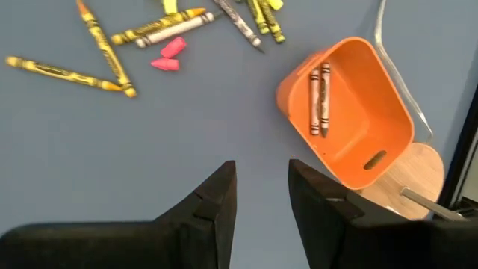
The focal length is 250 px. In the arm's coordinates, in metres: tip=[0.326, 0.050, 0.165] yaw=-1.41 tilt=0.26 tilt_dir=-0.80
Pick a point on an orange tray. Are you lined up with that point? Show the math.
Orange tray: at (370, 125)
Where the gripper would land: (217, 119)
Gap right in the picture ≈ 0.201 m
Gap up in the picture ≈ -0.014 m
Picture right, in the arm's axes = (cos(yaw), sin(yaw)) = (cos(-1.41), sin(-1.41)) = (0.160, -0.987)
Picture up, in the arm's axes = (-sin(yaw), cos(yaw)) = (0.987, 0.160)
Move = gap right · picture right + gap up · picture up = 0.201 · (0.160, -0.987) + (-0.014) · (0.987, 0.160) = (0.018, -0.201) m
New position = tip + move = (0.326, 0.050) + (0.018, -0.201) = (0.344, -0.151) m
Length of the move = √(0.018² + (-0.201)²) = 0.202 m
Lined up (within 0.02 m)? 0.202 ≥ 0.02, so no
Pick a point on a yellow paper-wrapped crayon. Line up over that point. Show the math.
Yellow paper-wrapped crayon: at (127, 36)
Where the gripper would land: (217, 119)
Gap right in the picture ≈ -0.084 m
Gap up in the picture ≈ 0.082 m
Picture right, in the arm's axes = (cos(yaw), sin(yaw)) = (cos(-1.41), sin(-1.41)) = (0.160, -0.987)
Picture up, in the arm's axes = (-sin(yaw), cos(yaw)) = (0.987, 0.160)
Move = gap right · picture right + gap up · picture up = -0.084 · (0.160, -0.987) + 0.082 · (0.987, 0.160) = (0.067, 0.096) m
New position = tip + move = (0.326, 0.050) + (0.067, 0.096) = (0.393, 0.146) m
Length of the move = √(0.067² + 0.096²) = 0.117 m
Already lined up (within 0.02 m)? 0.117 ≥ 0.02, so no
